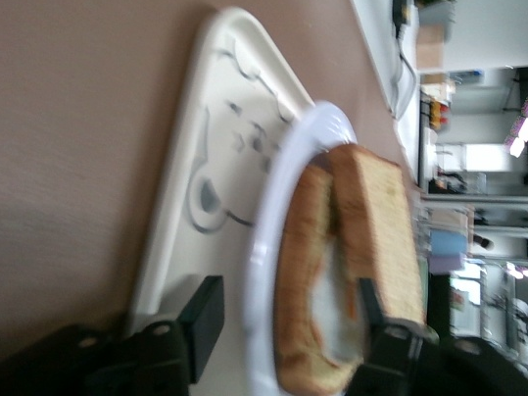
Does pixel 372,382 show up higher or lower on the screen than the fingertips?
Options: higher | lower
lower
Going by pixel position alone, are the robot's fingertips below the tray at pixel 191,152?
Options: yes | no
yes
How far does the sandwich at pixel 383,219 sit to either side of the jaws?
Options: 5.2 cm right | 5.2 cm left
5.2 cm right
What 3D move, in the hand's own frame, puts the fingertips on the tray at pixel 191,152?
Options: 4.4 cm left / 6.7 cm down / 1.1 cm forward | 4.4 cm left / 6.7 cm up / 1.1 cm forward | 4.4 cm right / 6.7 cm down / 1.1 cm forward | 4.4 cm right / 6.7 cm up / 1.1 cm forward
4.4 cm left / 6.7 cm up / 1.1 cm forward
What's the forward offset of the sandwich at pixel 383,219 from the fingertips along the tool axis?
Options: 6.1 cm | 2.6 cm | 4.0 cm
6.1 cm
